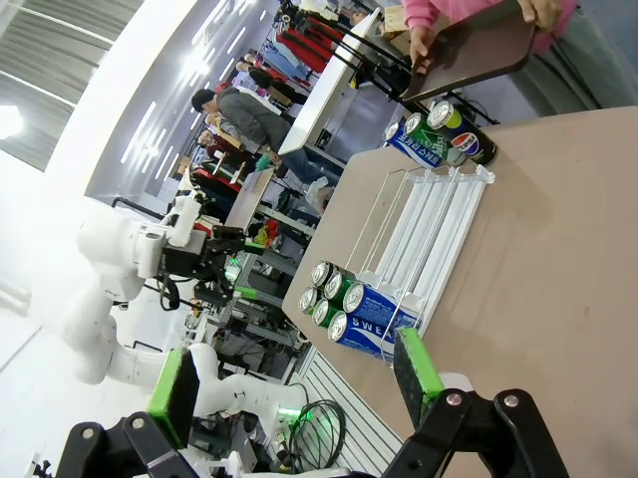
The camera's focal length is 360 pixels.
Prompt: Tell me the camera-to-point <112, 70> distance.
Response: About 380 centimetres from the camera.

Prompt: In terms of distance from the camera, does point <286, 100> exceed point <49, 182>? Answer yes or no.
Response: yes

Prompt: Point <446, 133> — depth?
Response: 58 centimetres from the camera.

